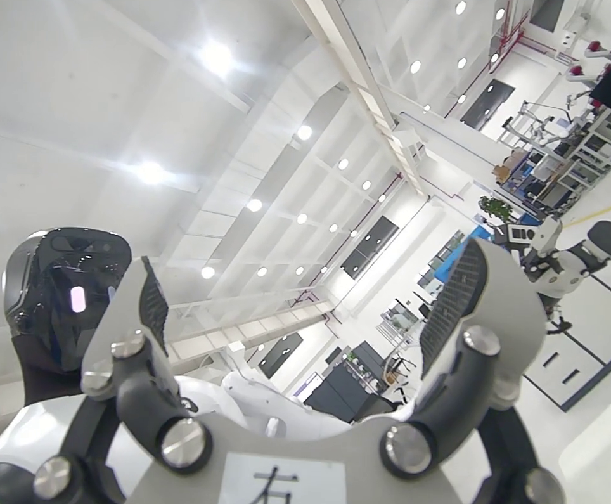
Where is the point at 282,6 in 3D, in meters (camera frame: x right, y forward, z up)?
(-0.233, 3.279, 2.841)

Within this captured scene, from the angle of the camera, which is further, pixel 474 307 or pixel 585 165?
pixel 585 165

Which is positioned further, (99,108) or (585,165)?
(585,165)

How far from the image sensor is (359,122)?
568.0cm

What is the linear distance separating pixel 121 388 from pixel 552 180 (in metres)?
6.791

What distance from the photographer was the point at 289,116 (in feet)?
13.152

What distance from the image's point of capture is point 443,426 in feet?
0.236

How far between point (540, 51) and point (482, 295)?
31.267ft

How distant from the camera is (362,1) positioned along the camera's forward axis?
3697mm

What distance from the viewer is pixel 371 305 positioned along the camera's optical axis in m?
7.079

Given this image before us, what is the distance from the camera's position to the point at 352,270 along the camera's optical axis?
293.95 inches

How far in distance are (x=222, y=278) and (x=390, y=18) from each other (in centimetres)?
492.9

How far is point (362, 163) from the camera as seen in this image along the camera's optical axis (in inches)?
259.41

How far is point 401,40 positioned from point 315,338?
6255mm

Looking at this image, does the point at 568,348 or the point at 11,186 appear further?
the point at 11,186

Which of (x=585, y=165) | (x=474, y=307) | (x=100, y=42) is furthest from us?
(x=585, y=165)

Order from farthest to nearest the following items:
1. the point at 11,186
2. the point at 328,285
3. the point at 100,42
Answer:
the point at 328,285 → the point at 11,186 → the point at 100,42

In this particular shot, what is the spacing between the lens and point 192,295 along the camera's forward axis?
526.8 cm

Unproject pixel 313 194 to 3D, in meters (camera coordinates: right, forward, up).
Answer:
(0.218, 6.043, 1.174)

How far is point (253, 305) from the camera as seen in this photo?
6760 millimetres

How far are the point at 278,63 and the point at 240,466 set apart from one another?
4.352m

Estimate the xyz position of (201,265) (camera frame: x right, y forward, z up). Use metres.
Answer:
(-1.651, 4.898, -0.202)
